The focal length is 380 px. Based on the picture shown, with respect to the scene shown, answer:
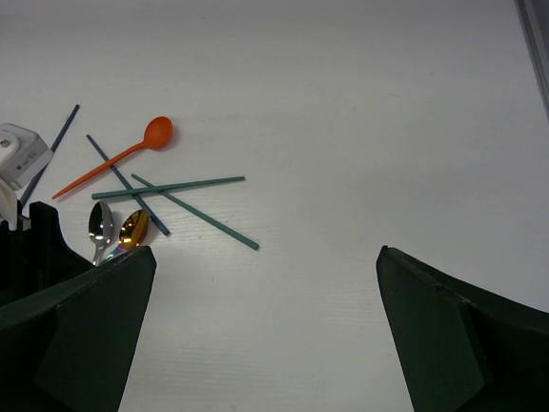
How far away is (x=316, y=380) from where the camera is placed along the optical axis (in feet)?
1.24

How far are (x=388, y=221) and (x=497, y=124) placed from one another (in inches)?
7.31

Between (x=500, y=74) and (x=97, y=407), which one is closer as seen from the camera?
(x=97, y=407)

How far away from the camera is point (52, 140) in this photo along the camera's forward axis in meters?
0.49

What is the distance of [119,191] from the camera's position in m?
0.46

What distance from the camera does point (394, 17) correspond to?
521 mm

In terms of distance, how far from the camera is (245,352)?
392mm

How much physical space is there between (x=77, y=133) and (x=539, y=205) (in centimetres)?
57.4

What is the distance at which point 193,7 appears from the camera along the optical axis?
55.4 cm

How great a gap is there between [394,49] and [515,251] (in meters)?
0.29

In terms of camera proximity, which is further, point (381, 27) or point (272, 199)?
point (381, 27)

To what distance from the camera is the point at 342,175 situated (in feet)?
1.47

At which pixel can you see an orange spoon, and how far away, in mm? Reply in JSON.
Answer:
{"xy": [118, 159], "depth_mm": 472}

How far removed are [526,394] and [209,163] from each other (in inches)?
16.88

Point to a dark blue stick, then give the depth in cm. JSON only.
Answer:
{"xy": [128, 186], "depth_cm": 46.1}

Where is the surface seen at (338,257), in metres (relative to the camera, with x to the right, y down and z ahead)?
(0.071, 0.057, 0.418)

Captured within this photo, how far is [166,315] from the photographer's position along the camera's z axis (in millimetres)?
409

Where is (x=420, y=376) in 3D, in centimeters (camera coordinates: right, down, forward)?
(4.1, 4.8, 10.7)

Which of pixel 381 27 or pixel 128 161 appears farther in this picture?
pixel 381 27
